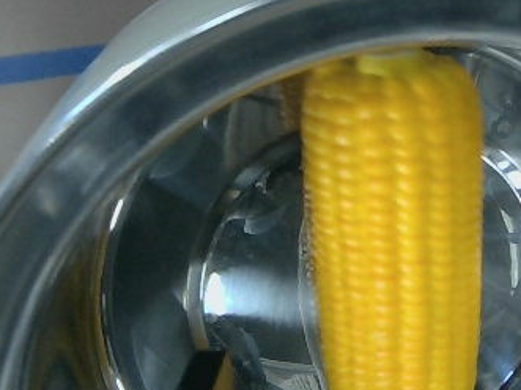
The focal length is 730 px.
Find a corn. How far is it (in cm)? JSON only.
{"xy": [389, 120], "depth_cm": 18.4}
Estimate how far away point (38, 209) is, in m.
0.148
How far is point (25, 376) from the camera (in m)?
0.171
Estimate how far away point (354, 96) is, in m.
0.183
